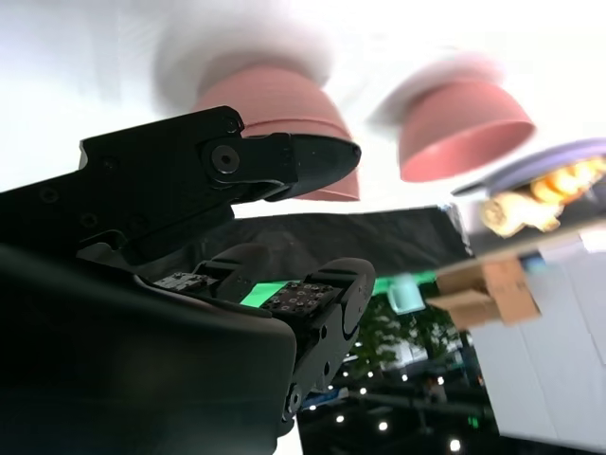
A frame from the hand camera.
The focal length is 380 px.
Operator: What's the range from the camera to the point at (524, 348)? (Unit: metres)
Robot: approx. 1.908 metres
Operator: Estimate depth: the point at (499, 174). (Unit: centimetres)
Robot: approx. 57.7 centimetres
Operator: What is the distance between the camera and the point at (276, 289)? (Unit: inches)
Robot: approx. 32.9 inches
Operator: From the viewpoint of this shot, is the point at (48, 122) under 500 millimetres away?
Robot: yes
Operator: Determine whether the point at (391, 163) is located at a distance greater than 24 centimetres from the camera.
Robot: yes
